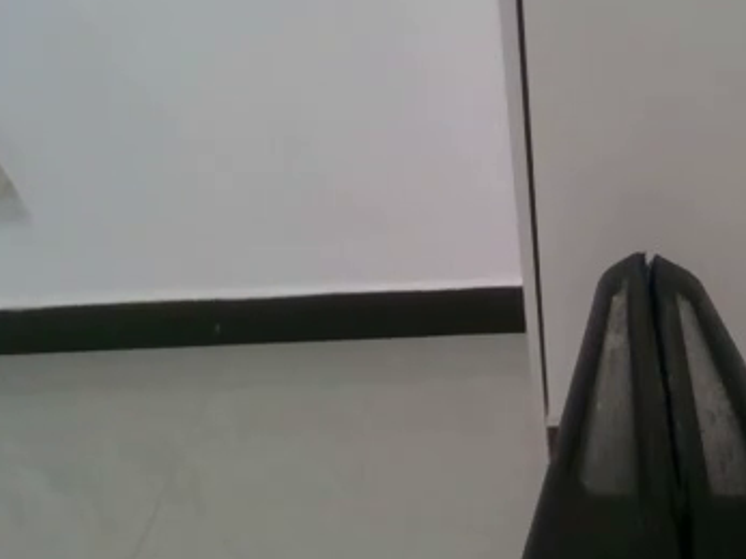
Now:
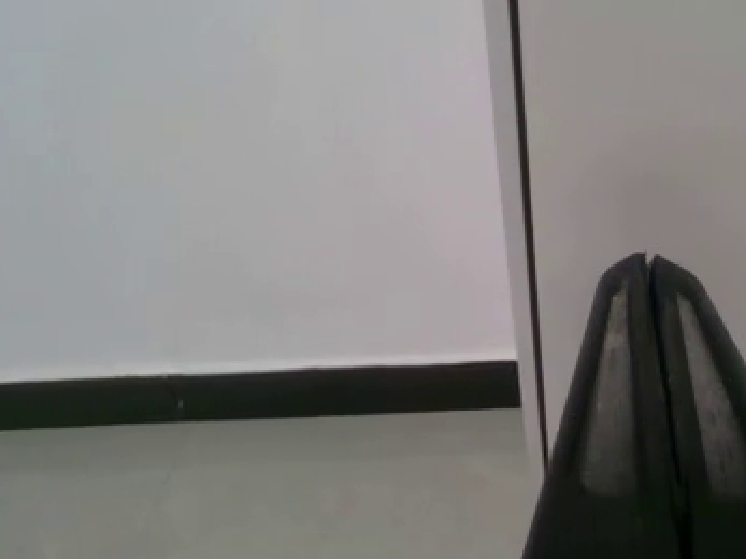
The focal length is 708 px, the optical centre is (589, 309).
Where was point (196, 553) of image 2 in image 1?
[239, 448]
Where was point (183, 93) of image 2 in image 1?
[234, 37]
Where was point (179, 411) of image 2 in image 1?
[218, 333]
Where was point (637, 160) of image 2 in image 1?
[611, 49]
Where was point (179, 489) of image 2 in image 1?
[220, 398]
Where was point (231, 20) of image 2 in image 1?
out of view
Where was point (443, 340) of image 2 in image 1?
[453, 266]
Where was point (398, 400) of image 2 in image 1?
[412, 322]
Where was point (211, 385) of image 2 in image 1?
[247, 308]
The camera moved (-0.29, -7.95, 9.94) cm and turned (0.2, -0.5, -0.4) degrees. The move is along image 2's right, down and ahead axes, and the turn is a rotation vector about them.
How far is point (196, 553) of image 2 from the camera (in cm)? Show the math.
In image 1: (239, 448)
Lens distortion: small
Without the rotation = (239, 448) rotated by (-0.2, 0.5, 0.4) degrees = (245, 448)
Disparity in y = 448 - 553 = -105 px
Pixels from centre = 448 - 309 = 139 px
Depth = (focal length * move down - pixels from centre * move ahead) / disparity = (708 * (-7.95) - 139 * 9.94) / (-105) = (-5628.6 - 1381.66) / (-105) = -7010.26 / (-105) = 66.8 cm
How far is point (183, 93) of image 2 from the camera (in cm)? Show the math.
In image 1: (234, 37)
Lens distortion: small
Without the rotation = (234, 37) rotated by (-0.2, 0.5, 0.4) degrees = (244, 39)
Disparity in x = 244 - 183 = 61 px
Pixels from centre = 244 - 589 = -345 px
Depth = (focal length * move right - pixels from centre * move ahead) / disparity = (708 * (-0.29) - (-345) * 9.94) / 61 = (-205.32 - (-3429.3)) / 61 = 3223.98 / 61 = 52.9 cm
